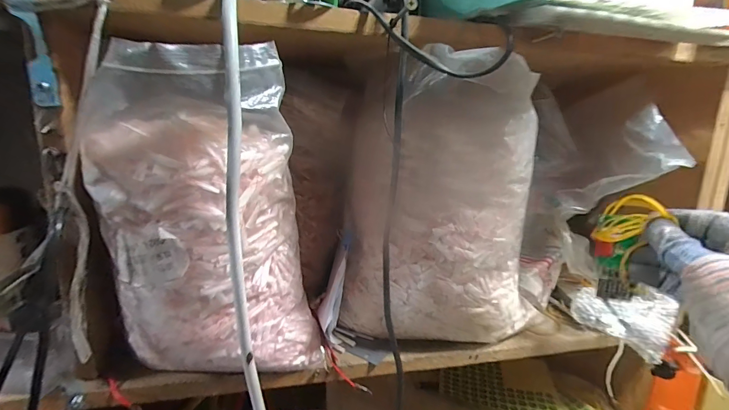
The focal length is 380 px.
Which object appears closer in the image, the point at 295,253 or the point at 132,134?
the point at 132,134

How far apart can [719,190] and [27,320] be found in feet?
2.251

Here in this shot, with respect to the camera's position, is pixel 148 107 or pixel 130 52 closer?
pixel 130 52

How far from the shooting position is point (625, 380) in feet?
1.606

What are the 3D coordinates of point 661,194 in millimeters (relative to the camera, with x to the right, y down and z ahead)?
(330, -12, 422)

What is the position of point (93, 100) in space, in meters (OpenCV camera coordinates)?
(-0.176, -0.068, 0.247)

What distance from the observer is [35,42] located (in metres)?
0.258

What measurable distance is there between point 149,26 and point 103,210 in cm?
13.6

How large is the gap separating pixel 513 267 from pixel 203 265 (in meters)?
0.278

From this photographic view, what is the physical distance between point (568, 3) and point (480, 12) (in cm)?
6.5

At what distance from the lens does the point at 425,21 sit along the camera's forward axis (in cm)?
29.9

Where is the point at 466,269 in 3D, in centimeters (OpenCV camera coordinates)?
(8.8, 5.6, 32.8)

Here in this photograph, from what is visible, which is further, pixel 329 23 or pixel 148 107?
pixel 329 23

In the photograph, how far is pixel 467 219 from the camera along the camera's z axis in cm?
31.5

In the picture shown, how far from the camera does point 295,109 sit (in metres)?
0.379

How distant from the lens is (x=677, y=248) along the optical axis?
28.5cm

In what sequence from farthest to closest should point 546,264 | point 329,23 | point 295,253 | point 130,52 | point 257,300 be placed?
1. point 546,264
2. point 295,253
3. point 257,300
4. point 329,23
5. point 130,52

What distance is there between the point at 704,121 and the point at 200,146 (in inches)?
19.14

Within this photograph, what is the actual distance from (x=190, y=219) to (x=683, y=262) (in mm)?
355

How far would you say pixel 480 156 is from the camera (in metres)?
0.298

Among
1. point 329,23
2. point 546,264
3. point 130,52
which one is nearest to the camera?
point 130,52

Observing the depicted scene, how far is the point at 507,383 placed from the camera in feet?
1.737

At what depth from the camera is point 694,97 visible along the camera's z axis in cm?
39.5
